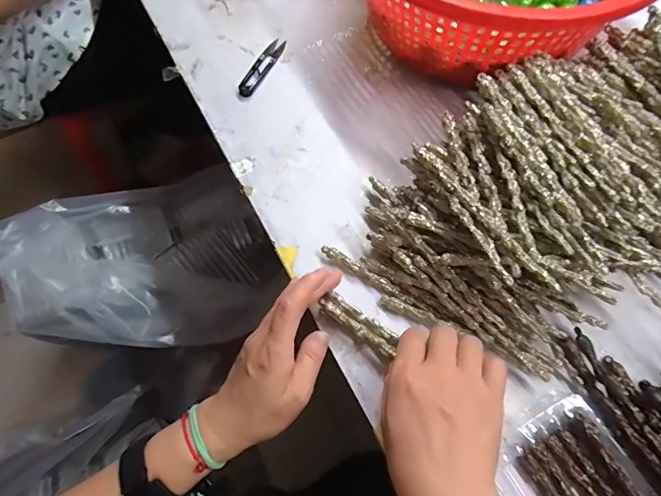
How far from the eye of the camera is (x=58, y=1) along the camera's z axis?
70.1 centimetres

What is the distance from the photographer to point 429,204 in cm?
35.4

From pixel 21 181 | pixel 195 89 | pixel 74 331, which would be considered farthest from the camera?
pixel 21 181

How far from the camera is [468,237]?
339mm

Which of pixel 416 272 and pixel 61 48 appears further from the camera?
pixel 61 48

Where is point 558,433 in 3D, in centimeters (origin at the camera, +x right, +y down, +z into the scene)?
(18.4, 14.9, 32.3)

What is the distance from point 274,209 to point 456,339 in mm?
227

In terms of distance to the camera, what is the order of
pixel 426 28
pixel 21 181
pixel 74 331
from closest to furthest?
1. pixel 426 28
2. pixel 74 331
3. pixel 21 181

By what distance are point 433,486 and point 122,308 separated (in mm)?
603

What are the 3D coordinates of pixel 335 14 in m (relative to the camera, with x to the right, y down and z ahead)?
(0.007, -0.315, 0.540)

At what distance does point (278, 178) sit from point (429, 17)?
22.3cm

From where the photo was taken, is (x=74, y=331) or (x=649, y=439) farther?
(x=74, y=331)

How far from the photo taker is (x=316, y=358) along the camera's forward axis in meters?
0.34

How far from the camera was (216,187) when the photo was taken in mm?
846

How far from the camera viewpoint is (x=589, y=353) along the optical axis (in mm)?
346

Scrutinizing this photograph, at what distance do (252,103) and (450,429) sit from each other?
404 millimetres

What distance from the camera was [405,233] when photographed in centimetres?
35.5

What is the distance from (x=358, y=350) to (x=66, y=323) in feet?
1.89

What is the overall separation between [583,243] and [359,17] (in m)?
0.42

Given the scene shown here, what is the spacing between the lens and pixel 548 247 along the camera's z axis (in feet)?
1.05

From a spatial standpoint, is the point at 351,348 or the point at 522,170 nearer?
the point at 522,170

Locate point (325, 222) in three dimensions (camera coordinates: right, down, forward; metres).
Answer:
(-0.005, -0.026, 0.420)

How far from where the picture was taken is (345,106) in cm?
48.2
